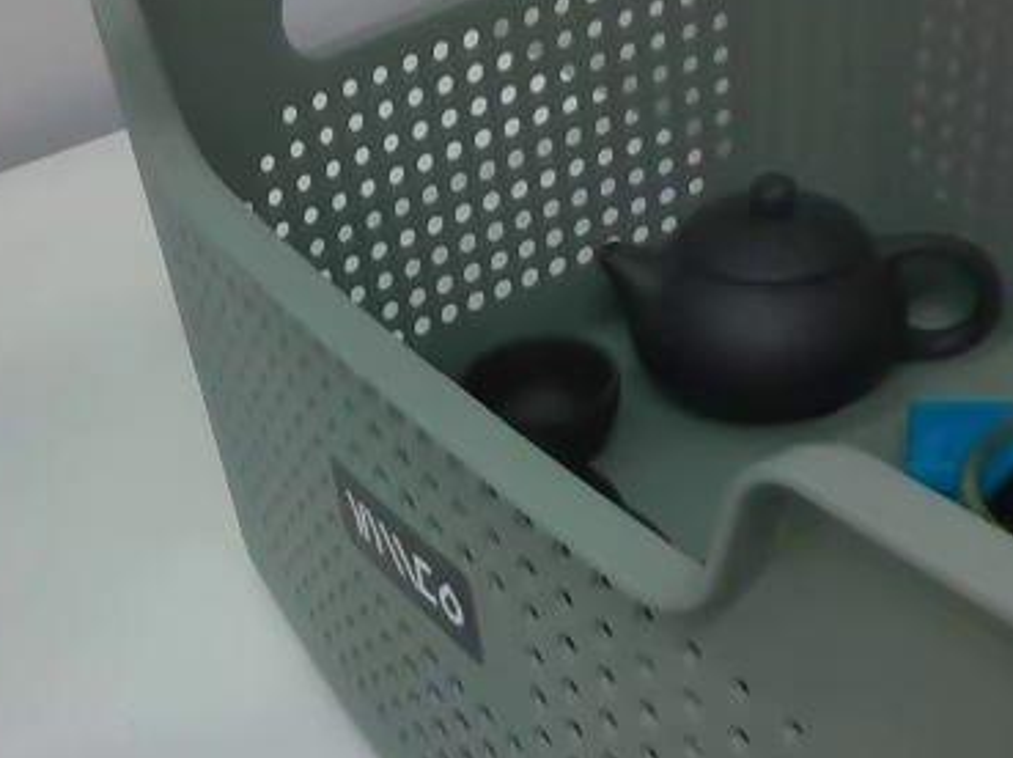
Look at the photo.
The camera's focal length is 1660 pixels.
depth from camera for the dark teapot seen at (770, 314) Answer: Approximately 48.4 cm.
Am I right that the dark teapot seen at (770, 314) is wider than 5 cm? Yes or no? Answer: Yes.
